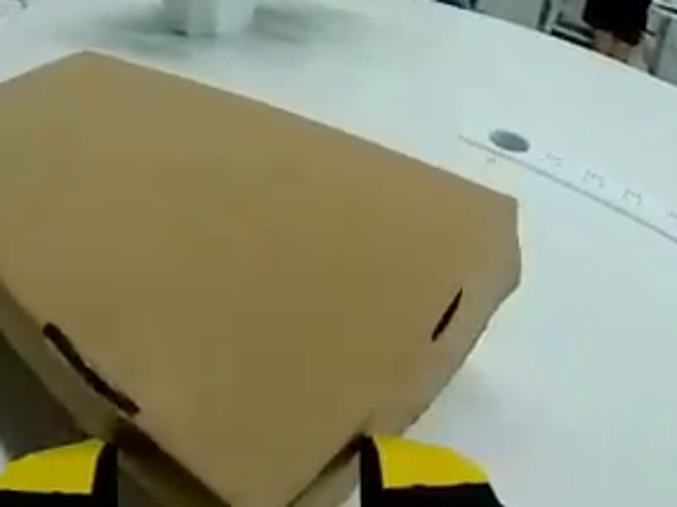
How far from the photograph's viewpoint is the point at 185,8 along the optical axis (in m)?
0.611

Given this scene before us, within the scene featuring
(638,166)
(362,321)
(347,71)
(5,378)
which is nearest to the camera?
(362,321)

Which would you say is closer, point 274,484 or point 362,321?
point 274,484

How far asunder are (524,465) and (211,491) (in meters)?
0.164

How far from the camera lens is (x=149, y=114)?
21.2cm

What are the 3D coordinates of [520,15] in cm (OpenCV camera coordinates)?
(117.0, -139.5, 264.1)

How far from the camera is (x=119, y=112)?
213mm

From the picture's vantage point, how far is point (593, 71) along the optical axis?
2.305 ft

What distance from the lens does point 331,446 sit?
100mm

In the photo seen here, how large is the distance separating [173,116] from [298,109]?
25.8cm

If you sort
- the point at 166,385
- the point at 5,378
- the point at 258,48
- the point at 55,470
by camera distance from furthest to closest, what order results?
the point at 258,48, the point at 5,378, the point at 166,385, the point at 55,470

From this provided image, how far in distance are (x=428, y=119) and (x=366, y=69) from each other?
0.139 meters

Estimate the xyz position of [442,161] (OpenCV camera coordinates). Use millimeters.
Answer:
(87, -74, 401)

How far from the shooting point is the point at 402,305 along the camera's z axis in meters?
0.134

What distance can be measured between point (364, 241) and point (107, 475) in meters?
0.098

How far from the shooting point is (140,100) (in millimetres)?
225

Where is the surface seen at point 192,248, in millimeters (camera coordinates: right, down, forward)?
(-43, -1, 143)

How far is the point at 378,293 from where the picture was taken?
13.6cm

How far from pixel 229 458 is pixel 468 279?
0.087 m

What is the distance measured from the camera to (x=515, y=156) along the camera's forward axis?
16.61 inches

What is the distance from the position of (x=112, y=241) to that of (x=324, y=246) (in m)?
0.066

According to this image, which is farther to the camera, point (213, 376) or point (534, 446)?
point (534, 446)
